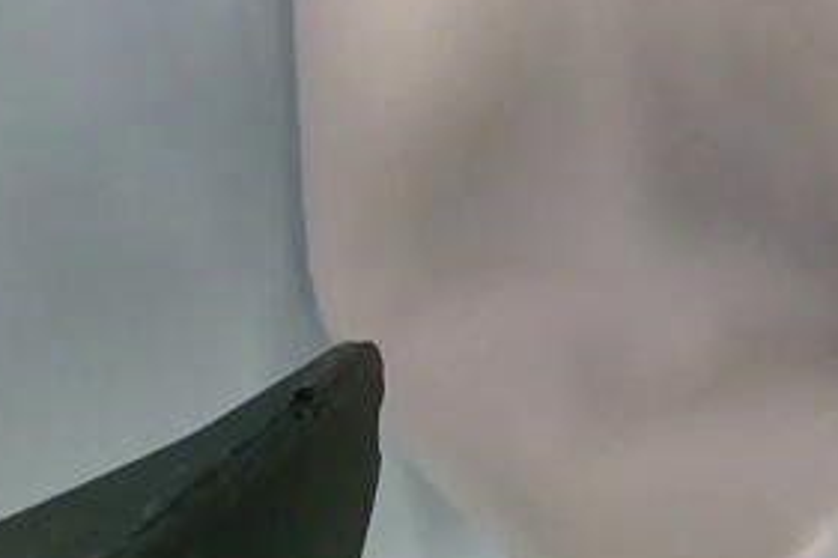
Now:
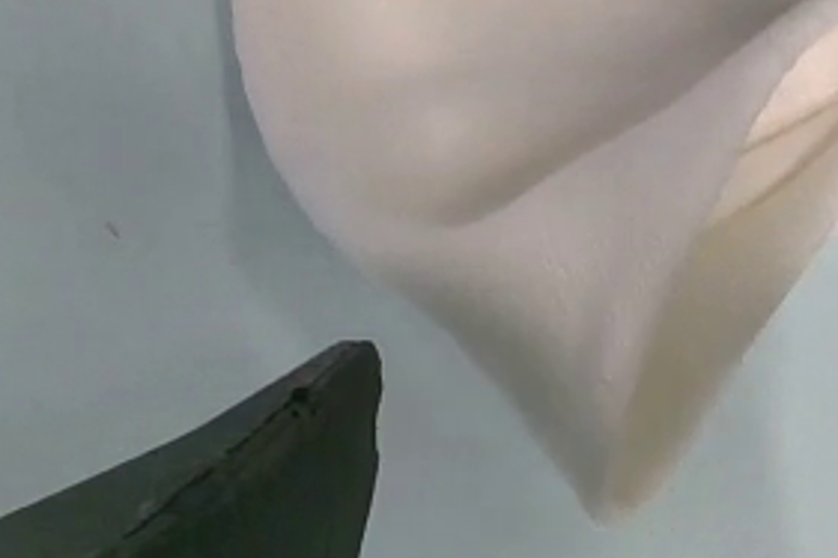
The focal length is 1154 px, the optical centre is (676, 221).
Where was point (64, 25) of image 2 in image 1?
[123, 352]
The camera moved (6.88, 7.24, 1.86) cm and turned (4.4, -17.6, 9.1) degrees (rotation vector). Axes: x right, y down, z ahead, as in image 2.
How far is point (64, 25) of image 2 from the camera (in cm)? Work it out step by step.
In image 1: (123, 352)
Lens distortion: small
Corrected for the turn = (123, 352) rotated by (-4.4, 17.6, -9.1) degrees = (540, 481)
Parallax in x = 540 - 64 = 476 px
Pixels from centre = 540 - 676 = -136 px
Depth = (focal length * move right - pixels from centre * move ahead) / parallax = (1154 * 6.88 - (-136) * 1.86) / 476 = (7939.52 - (-252.96)) / 476 = 8192.48 / 476 = 17.2 cm
